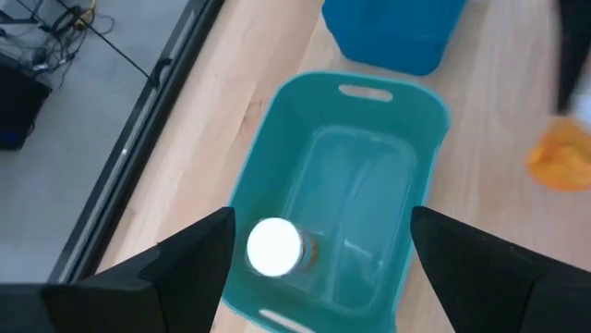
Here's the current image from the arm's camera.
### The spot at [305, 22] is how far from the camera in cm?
38.6 cm

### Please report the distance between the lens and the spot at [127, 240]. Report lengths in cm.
35.7 cm

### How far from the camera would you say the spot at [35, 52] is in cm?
210.6 cm

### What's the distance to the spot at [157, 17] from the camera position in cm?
188.4 cm

